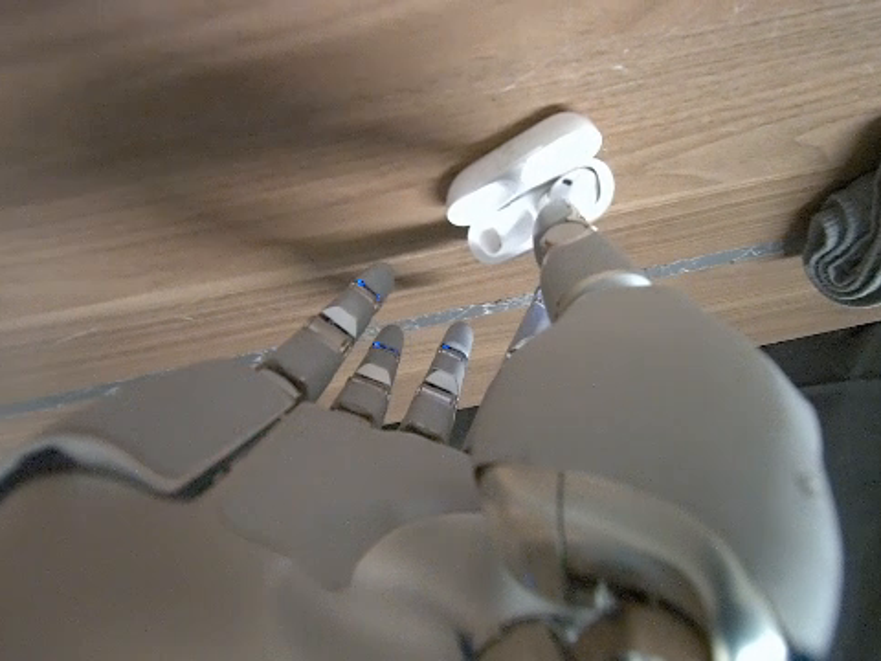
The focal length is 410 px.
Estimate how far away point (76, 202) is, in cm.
15.1
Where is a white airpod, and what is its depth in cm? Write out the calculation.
Pixel: (498, 195)
Edges: (458, 225), (594, 157)
Size in the image = sqrt((594 - 458)**2 + (225 - 157)**2) = 152 px
Physical size ~ 6.0 cm
Distance = focal length * physical size / size in the image = 410 * 6.0 / 152 = 16.2 cm
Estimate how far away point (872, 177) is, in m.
0.22
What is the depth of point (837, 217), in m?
0.23
